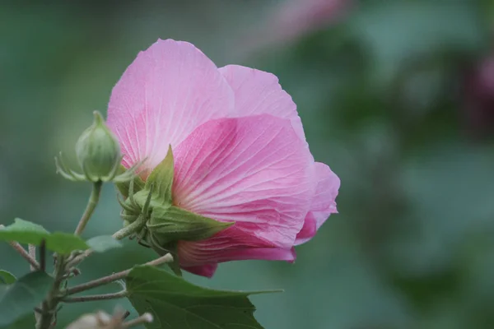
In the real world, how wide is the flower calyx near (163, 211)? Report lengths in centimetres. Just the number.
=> 3
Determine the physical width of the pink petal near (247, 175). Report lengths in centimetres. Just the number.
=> 5
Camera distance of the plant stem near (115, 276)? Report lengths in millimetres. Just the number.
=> 432
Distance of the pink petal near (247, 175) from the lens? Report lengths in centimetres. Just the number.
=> 46
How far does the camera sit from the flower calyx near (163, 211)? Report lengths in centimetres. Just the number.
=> 46
